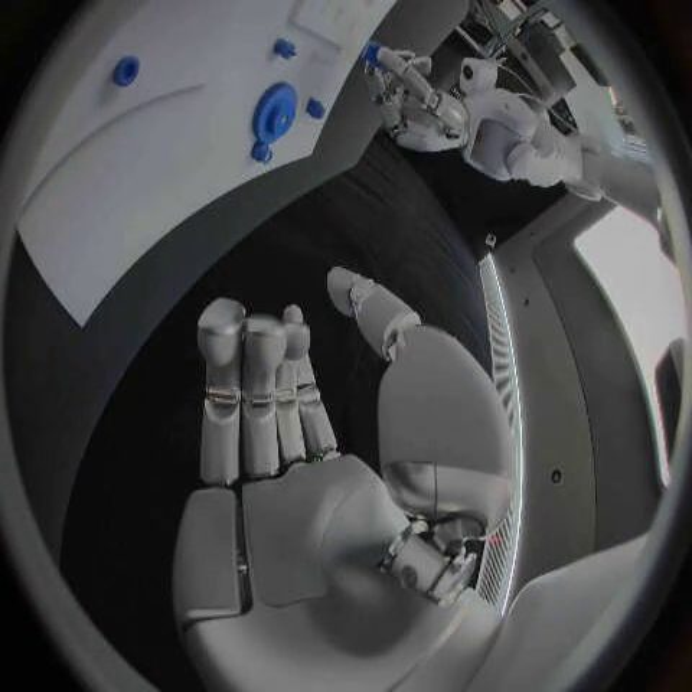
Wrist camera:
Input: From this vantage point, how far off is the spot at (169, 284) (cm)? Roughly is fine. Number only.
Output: 19
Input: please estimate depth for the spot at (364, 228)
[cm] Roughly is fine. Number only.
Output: 113
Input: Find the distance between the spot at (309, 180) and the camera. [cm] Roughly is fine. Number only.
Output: 40
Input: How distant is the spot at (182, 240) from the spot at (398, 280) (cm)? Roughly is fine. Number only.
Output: 117
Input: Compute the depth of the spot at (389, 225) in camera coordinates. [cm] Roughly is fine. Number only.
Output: 129
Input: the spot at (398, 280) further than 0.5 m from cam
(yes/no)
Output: Yes.
